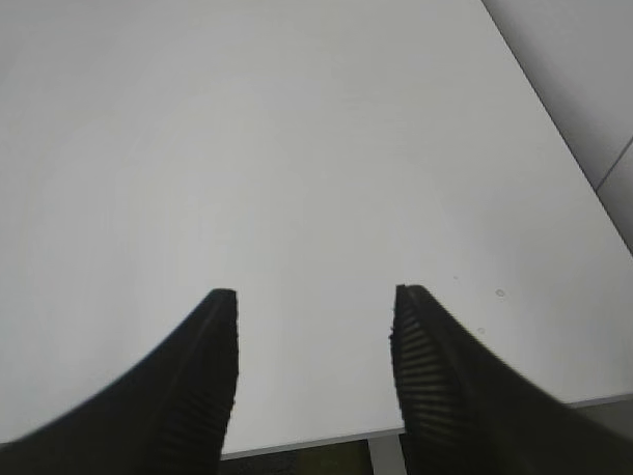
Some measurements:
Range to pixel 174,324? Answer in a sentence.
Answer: Pixel 174,324 sits 36.7 cm from the camera.
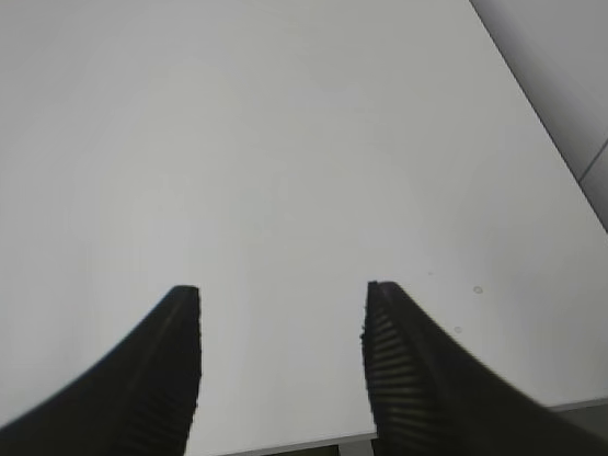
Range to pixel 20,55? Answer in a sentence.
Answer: Pixel 20,55 sits 50.4 cm from the camera.
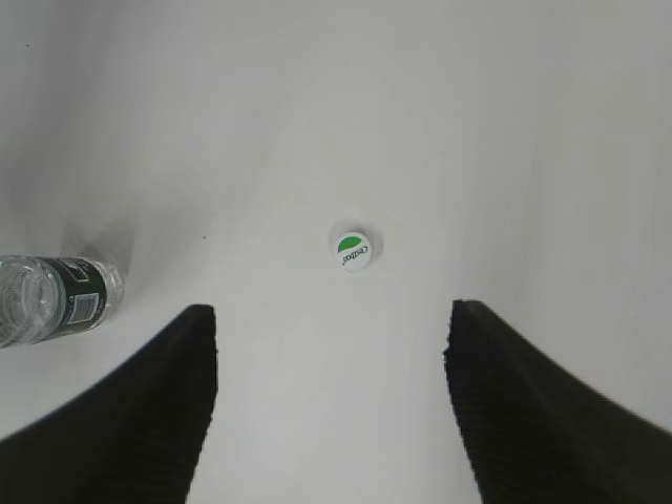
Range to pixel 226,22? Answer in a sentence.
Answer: Pixel 226,22 sits 42.8 cm from the camera.
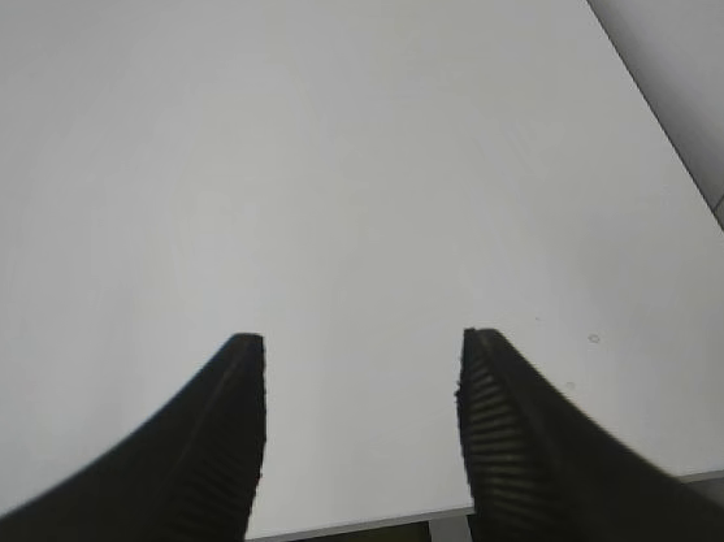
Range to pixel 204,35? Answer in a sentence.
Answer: Pixel 204,35 sits 53.6 cm from the camera.
